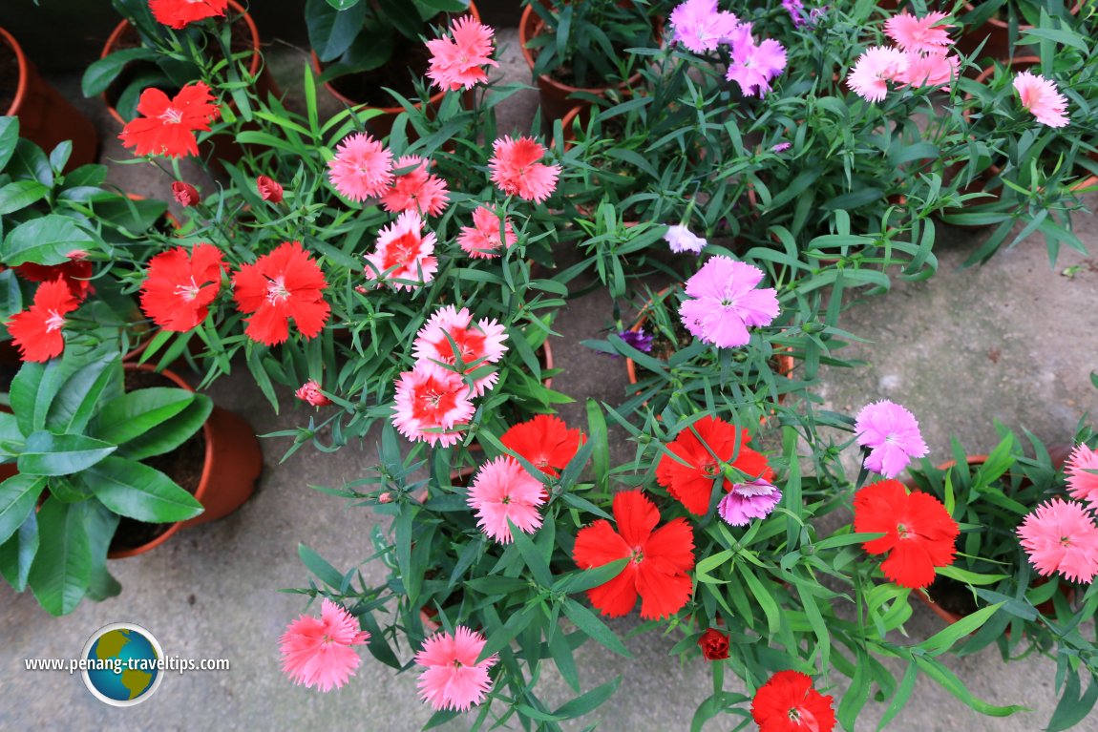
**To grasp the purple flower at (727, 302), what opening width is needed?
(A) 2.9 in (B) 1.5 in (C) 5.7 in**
(B) 1.5 in

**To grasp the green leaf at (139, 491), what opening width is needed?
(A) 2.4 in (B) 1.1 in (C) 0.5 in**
(B) 1.1 in

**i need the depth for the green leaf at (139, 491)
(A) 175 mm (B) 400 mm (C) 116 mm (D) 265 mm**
(B) 400 mm

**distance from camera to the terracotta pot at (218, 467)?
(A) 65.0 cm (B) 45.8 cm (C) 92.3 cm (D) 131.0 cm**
(B) 45.8 cm

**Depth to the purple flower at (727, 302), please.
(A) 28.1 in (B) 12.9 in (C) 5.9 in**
(B) 12.9 in

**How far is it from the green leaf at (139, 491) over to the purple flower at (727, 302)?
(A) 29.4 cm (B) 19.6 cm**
(A) 29.4 cm

